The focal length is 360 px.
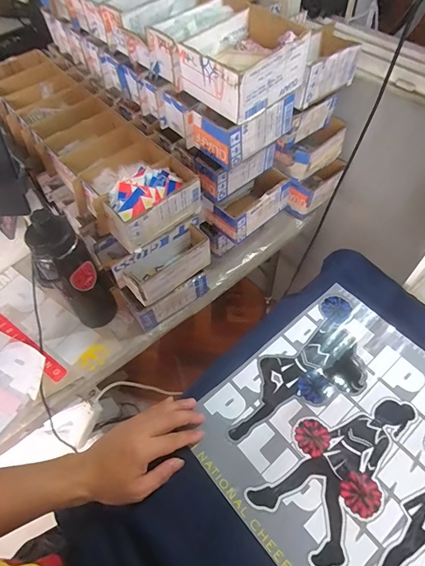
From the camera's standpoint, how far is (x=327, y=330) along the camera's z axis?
553 mm

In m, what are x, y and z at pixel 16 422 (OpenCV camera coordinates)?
(-0.343, 0.243, 0.621)

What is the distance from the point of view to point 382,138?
756 mm

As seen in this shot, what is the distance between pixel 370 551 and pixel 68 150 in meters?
0.756

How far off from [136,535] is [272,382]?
25.0 cm

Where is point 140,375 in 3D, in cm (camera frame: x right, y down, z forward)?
(-29.4, 38.0, 146.1)

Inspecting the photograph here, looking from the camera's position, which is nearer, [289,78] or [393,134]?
[289,78]

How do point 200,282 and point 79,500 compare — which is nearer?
point 79,500

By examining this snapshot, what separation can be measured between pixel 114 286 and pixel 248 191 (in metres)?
0.355

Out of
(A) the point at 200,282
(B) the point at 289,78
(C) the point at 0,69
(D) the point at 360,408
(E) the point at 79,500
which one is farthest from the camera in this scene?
(C) the point at 0,69

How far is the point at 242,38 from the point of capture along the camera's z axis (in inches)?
23.58

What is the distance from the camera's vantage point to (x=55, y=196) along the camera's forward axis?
0.743 meters

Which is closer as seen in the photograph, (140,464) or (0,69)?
(140,464)

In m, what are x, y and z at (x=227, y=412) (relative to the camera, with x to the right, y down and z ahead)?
(0.020, 0.178, 0.489)

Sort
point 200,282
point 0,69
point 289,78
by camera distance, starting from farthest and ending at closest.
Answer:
point 0,69 → point 200,282 → point 289,78

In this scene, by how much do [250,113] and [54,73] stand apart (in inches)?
20.79

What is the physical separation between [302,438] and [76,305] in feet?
1.597

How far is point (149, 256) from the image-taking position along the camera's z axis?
651mm

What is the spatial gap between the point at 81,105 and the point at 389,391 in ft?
2.539

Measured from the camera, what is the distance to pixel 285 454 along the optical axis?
457mm

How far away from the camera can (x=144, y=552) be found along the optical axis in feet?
1.332

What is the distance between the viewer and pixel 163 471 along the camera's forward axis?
436 millimetres

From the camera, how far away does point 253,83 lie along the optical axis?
0.501 metres
